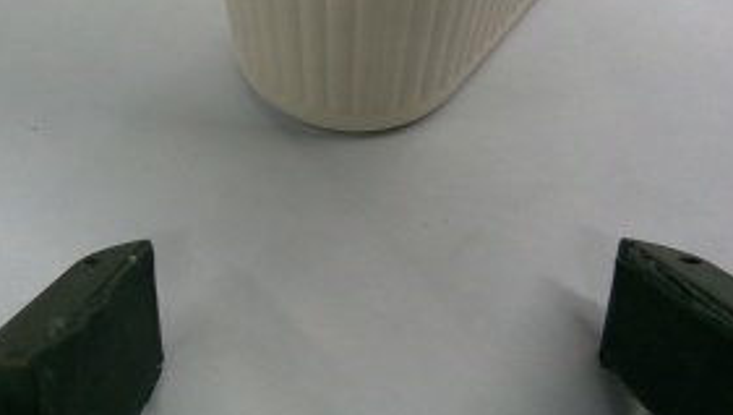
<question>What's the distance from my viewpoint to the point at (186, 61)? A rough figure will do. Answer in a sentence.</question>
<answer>I'd estimate 13 centimetres.</answer>
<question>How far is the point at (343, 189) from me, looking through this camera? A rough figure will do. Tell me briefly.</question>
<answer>Around 12 centimetres.</answer>
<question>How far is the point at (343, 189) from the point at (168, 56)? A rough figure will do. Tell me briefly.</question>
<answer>Estimated: 6 centimetres.</answer>
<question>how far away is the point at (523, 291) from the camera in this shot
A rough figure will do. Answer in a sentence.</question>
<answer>Its depth is about 11 centimetres.</answer>
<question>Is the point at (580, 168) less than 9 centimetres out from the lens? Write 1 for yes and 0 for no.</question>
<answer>0</answer>
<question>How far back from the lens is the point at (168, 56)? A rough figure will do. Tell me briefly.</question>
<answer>Close to 13 centimetres.</answer>
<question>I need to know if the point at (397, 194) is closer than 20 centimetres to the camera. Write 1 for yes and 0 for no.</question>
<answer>1</answer>
